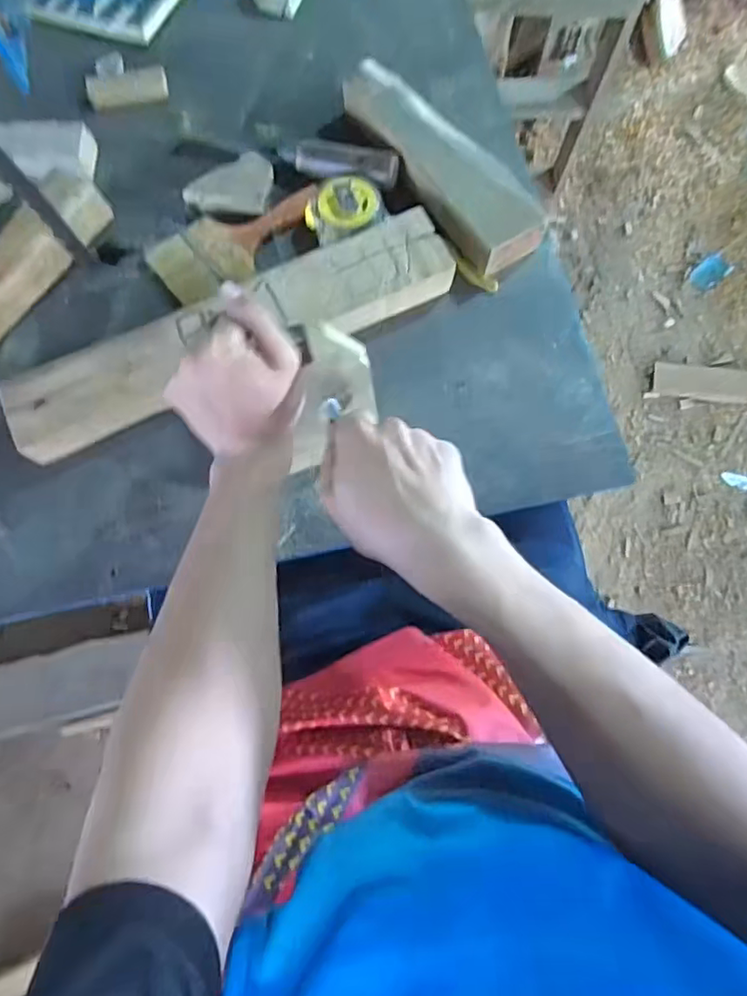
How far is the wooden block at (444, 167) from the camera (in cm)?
56.1
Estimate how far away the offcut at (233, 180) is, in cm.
56.8
